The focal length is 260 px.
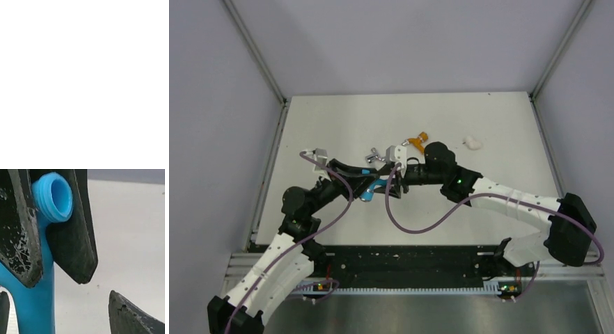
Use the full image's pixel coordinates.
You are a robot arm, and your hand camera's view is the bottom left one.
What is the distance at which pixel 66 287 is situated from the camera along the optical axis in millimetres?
449

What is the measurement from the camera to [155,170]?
0.727m

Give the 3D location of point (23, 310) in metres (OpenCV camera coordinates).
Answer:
(-0.027, 0.027, 0.117)

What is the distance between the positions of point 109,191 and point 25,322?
541mm

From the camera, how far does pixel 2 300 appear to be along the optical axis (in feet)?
0.434

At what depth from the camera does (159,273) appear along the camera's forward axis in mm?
500

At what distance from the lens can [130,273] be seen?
490 mm

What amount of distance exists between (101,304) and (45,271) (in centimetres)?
33.8

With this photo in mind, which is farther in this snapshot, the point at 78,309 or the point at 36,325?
the point at 78,309

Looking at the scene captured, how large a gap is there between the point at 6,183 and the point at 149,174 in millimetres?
690

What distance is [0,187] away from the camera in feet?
0.349

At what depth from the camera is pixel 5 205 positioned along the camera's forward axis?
0.104m

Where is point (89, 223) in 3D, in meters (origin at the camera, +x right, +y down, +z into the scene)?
(0.003, -0.013, 0.118)

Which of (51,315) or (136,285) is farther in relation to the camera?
(136,285)

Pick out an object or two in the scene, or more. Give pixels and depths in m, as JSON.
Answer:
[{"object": "bright blue faucet", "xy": [36, 302], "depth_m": 0.116}]

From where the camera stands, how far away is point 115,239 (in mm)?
534

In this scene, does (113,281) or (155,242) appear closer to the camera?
(113,281)

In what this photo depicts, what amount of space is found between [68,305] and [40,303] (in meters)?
0.320
